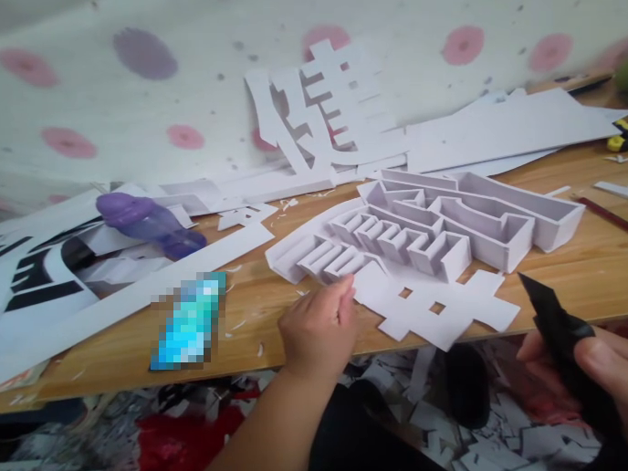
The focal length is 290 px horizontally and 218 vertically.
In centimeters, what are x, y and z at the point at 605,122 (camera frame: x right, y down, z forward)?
(44.2, -23.1, 36.4)

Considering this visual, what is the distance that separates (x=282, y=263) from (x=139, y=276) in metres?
0.29

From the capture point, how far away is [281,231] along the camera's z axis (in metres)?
0.52

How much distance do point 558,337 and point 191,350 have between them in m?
0.37

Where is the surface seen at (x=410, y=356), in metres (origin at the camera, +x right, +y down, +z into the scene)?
(0.314, 0.523, 0.885)

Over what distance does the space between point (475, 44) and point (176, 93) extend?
1.918 feet

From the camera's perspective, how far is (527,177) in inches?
14.34

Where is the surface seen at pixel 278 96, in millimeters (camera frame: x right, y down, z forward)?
(-63, -354, 562)

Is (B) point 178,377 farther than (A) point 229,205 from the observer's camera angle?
No

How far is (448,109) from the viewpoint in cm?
59.0

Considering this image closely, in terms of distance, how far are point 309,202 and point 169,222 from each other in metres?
0.24

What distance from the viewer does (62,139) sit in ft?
2.36

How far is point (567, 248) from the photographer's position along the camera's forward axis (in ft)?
0.89

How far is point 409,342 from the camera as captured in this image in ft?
0.89

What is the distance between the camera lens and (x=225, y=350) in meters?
0.36

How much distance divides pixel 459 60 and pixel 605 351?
661mm

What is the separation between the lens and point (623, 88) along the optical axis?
1.360 ft

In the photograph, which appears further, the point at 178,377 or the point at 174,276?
the point at 174,276

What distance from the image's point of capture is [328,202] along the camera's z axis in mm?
545

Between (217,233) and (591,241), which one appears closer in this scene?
(591,241)

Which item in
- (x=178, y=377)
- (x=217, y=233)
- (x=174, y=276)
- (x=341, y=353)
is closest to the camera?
(x=341, y=353)

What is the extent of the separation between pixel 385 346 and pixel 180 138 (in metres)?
0.72

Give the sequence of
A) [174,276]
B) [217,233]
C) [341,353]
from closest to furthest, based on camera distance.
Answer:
[341,353] < [174,276] < [217,233]
